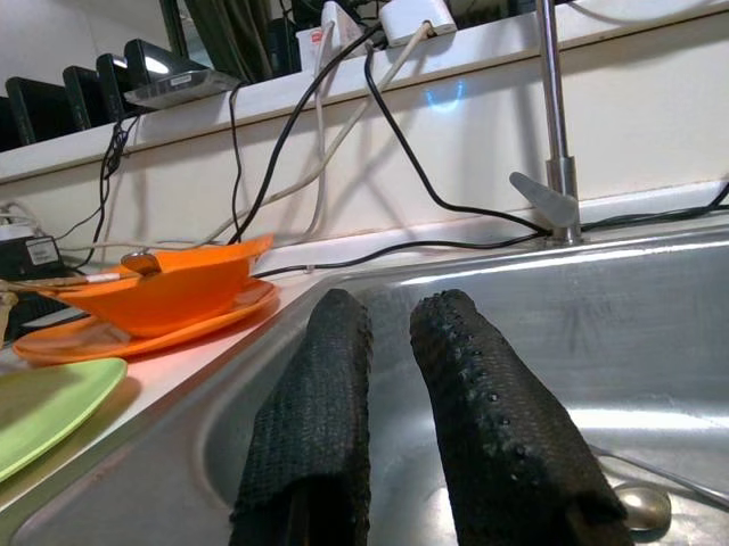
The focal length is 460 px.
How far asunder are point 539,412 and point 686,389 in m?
0.48

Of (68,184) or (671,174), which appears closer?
(671,174)

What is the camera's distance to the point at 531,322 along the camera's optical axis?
0.47 meters

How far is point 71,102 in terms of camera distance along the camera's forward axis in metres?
0.71

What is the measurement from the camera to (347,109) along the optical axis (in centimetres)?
55.8

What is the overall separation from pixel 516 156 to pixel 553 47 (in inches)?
4.90

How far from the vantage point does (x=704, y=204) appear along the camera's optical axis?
1.593ft

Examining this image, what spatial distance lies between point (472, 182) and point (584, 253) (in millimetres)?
161

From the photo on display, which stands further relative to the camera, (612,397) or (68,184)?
(68,184)

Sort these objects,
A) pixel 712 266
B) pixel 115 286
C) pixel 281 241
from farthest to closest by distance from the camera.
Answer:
pixel 281 241 > pixel 712 266 > pixel 115 286

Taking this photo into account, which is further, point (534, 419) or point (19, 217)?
point (19, 217)

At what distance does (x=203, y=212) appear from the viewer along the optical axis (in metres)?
0.65

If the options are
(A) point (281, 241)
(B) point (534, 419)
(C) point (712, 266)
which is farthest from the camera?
(A) point (281, 241)

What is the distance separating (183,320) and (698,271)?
459mm

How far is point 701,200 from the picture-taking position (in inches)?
19.17

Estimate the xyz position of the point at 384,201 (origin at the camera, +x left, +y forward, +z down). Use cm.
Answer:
(-2.4, 58.8, -8.6)

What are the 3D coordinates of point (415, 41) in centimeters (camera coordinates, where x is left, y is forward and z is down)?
(-4.9, 46.1, -22.8)

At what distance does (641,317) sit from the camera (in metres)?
0.44

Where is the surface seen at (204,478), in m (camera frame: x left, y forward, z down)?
(0.064, 0.182, 0.083)

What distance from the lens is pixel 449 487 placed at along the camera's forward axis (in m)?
0.07

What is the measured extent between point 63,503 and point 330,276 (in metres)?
0.37

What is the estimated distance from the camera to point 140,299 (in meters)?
0.36

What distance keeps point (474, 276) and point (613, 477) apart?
8.53 inches
